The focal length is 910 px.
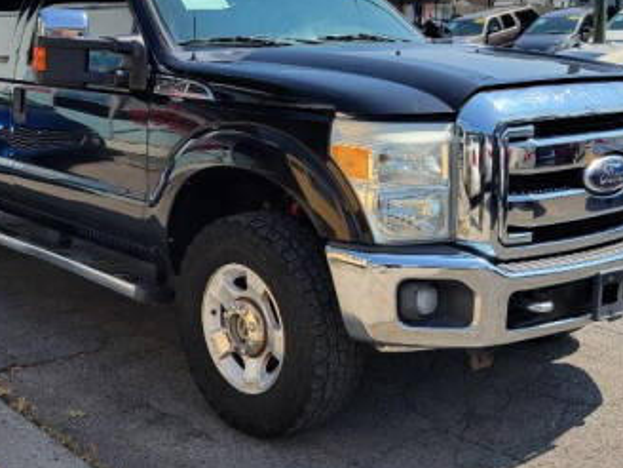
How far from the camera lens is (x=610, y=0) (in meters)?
35.7

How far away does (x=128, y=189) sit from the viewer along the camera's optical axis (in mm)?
4078

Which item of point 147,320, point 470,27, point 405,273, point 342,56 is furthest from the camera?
point 470,27

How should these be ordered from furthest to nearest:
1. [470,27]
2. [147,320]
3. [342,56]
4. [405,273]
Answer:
[470,27] > [147,320] > [342,56] > [405,273]

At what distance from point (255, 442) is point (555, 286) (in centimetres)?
130

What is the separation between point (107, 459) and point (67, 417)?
44 cm

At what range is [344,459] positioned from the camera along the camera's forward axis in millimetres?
3543

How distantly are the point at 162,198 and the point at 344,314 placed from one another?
109cm

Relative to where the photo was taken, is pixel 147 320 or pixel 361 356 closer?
pixel 361 356

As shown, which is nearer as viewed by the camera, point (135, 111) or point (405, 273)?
point (405, 273)

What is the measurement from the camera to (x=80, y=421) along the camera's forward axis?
3.83m

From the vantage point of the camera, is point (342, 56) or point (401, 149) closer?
point (401, 149)

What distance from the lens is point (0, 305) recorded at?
5.30 meters

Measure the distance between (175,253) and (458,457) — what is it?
1.44m

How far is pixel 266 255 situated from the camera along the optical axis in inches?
131

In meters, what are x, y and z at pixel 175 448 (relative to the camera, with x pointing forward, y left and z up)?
(3.61, 0.54, -0.84)

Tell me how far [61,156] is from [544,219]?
2393 millimetres

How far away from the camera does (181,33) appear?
403cm

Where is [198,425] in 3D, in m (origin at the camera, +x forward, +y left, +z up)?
(3.81, 0.47, -0.79)

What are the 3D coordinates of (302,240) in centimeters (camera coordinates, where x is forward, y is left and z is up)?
(335, 3, -2)

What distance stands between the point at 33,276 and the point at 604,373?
3529mm

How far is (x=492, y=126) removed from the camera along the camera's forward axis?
3.15m

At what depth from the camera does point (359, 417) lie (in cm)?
390
